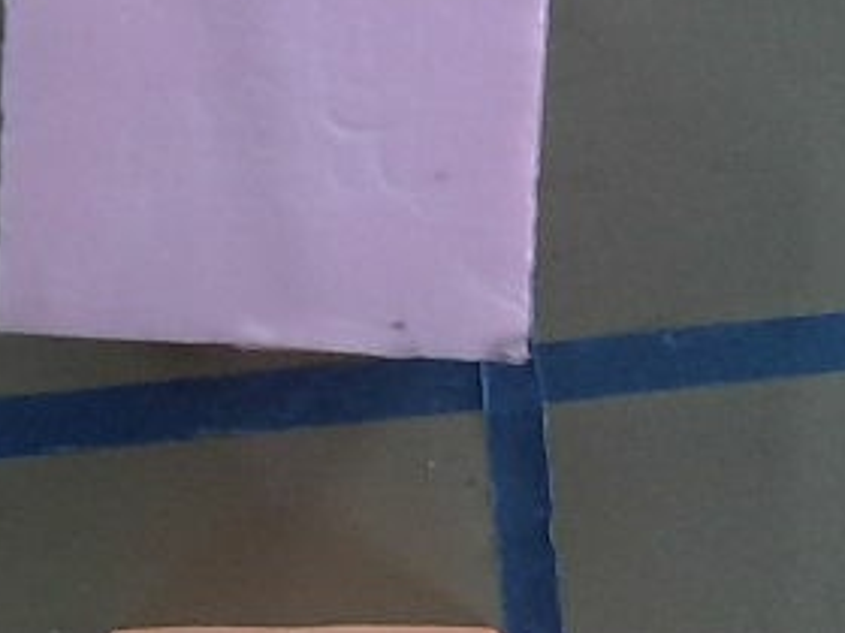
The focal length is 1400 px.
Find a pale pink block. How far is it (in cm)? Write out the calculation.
Position in the image: (273, 58)
Edges: (5, 72), (538, 100)
Span in pixels = √((538 - 5)² + (100 - 72)²) = 534 px
Physical span ≈ 6.2 cm
Depth = focal length × physical span / span in pixels = 1400 × 6.2 / 534 = 16.3 cm
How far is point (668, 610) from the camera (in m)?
0.226
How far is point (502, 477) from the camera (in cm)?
22.4
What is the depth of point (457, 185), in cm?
16.3
